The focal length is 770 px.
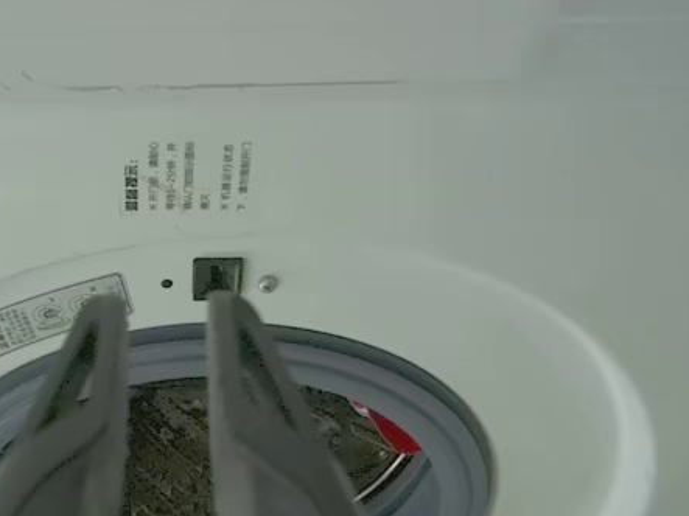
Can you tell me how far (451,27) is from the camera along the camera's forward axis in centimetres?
32.1

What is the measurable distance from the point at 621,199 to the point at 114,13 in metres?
0.215

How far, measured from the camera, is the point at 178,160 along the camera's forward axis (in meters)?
0.273

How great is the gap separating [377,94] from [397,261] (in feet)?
0.305

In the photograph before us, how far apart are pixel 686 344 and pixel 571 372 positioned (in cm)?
5.4

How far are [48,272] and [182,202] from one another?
76 millimetres

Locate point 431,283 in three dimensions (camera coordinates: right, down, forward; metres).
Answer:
(0.037, 0.011, 0.363)

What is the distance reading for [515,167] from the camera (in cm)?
30.9

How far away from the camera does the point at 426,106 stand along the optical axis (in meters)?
0.285

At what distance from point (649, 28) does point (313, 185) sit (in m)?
0.150

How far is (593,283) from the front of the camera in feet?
1.167

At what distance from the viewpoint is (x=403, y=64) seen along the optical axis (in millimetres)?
285

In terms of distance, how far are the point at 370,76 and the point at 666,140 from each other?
0.383 feet

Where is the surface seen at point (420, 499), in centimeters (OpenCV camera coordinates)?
(4.8, 16.1, 53.2)

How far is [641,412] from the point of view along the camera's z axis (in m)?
0.422

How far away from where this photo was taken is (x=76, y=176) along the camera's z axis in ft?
0.877

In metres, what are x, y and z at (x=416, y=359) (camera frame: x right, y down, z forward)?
(0.033, 0.050, 0.396)

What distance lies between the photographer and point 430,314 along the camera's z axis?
377 millimetres
